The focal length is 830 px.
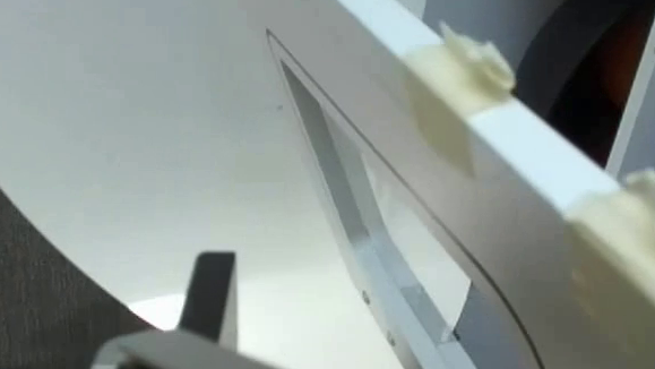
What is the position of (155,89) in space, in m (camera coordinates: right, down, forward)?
(-0.091, -0.050, 0.435)

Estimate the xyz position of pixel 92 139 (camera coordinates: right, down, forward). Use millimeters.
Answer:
(-125, -24, 438)

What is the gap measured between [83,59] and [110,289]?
0.15m

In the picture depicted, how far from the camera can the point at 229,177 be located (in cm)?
48.1

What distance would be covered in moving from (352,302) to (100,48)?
258 millimetres

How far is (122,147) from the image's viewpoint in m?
0.45

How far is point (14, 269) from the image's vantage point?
1.34 meters

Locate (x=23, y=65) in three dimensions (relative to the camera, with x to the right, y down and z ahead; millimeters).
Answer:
(-150, -59, 403)

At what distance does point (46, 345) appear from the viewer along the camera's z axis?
145.0 centimetres

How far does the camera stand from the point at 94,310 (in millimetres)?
1443

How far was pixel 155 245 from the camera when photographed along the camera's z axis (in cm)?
49.0

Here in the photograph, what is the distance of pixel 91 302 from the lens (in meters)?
1.43

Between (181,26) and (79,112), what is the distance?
0.07 m

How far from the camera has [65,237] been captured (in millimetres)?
464

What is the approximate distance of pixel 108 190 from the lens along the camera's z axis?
458 mm

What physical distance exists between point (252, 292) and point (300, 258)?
0.04 metres
